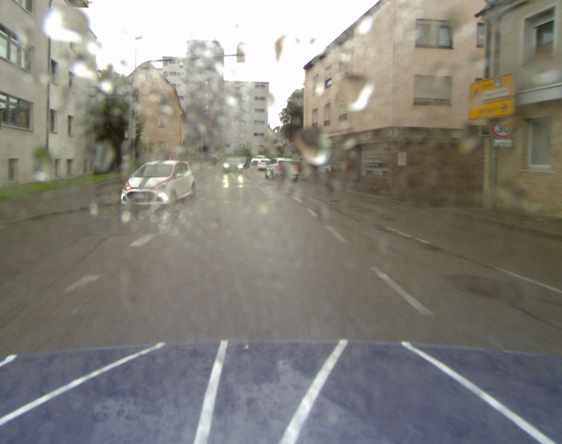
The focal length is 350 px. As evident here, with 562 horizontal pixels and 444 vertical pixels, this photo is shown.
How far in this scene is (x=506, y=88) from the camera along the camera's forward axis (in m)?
10.8

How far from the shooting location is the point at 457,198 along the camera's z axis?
18.6 m

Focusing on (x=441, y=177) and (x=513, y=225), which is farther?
(x=441, y=177)

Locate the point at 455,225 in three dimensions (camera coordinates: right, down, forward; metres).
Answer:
(4.55, -0.03, 10.54)

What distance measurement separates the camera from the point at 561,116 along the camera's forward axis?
1016cm

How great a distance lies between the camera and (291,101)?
5119 cm

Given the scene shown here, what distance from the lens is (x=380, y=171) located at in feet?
66.8

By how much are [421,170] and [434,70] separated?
4.79 m

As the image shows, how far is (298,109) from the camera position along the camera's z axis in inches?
2000

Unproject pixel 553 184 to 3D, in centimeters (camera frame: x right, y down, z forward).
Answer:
(707, -112, 1062)

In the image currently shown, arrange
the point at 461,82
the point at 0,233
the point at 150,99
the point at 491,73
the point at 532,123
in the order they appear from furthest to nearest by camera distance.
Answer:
the point at 150,99
the point at 461,82
the point at 491,73
the point at 532,123
the point at 0,233

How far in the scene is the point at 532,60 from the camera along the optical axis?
10.8m

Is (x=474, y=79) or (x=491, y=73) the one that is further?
(x=474, y=79)

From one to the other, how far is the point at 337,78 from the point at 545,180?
15760 mm

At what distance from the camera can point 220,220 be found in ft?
31.6

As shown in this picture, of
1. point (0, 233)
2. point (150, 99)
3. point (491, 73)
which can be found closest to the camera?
point (0, 233)

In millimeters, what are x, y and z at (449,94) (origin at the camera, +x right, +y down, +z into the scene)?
(7853, -6182, 17547)

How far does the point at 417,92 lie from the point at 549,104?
7.81m

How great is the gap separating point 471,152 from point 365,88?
599 cm

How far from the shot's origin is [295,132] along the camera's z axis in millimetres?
52869

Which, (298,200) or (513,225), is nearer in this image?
(513,225)

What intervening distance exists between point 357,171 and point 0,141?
19267mm

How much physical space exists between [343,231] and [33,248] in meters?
6.66
